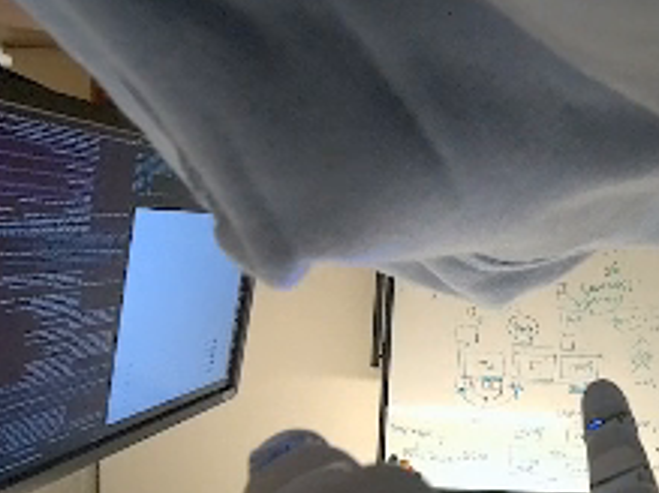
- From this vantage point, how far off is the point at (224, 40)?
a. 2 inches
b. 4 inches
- b.
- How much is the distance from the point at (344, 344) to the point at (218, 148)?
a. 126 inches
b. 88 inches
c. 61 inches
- b.
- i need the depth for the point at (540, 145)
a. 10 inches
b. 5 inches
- b.
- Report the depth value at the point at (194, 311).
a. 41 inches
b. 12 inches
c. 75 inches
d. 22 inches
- a.
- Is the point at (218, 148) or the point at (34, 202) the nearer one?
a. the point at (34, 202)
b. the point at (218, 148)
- b.
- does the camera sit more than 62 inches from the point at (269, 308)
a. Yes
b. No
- a.
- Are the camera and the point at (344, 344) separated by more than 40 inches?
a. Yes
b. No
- a.
